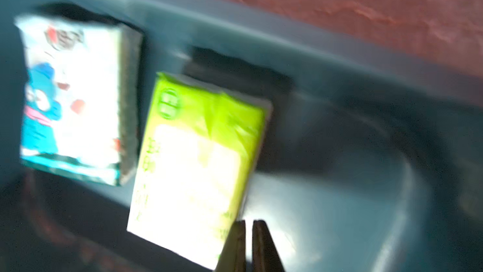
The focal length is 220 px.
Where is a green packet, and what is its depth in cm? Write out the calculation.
Position in the image: (207, 123)
Edge pixels: (168, 249), (216, 87)
Size in pixels = √((216 − 168)² + (249 − 87)²) = 169 px
Real size ≈ 7.1 cm
Distance = focal length × real size / size in pixels = 220 × 7.1 / 169 = 9.2 cm
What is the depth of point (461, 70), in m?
0.099
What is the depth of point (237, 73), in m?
0.113
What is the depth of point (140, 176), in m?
0.098
